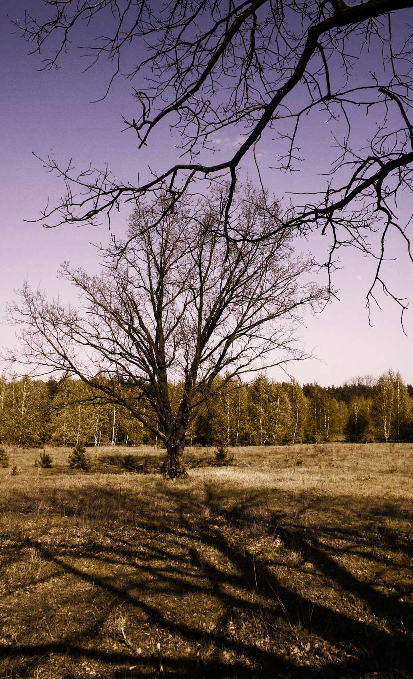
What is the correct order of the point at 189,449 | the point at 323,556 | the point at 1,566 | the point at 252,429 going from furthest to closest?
the point at 252,429 → the point at 189,449 → the point at 323,556 → the point at 1,566

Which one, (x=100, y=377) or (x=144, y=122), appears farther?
(x=100, y=377)

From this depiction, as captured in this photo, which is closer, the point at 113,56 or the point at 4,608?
the point at 113,56

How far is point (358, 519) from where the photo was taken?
24.4 ft

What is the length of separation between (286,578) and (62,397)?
28.9 meters

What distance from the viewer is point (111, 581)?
14.1 feet

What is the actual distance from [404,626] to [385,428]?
4886cm

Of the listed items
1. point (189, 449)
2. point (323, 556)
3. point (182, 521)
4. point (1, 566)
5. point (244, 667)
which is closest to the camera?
point (244, 667)

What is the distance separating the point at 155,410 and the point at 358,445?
30.9 metres

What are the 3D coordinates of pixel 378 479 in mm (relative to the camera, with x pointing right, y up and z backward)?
(7693, -6238, -14578)

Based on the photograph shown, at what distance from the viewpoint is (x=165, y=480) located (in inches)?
486

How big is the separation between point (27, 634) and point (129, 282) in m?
10.9

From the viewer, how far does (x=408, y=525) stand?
22.8 feet

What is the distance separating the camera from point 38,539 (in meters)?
5.64

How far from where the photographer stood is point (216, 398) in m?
38.0

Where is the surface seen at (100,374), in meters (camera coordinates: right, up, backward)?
(-4.11, -1.36, -12.67)

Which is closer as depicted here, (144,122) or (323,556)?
(144,122)

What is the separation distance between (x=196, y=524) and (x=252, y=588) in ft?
9.50

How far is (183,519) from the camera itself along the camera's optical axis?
291 inches

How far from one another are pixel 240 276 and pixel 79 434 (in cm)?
3116

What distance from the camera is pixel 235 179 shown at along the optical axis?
2355mm

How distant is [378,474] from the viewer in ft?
54.8

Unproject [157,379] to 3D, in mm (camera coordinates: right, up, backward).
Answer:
(-2017, -1645, -13500)
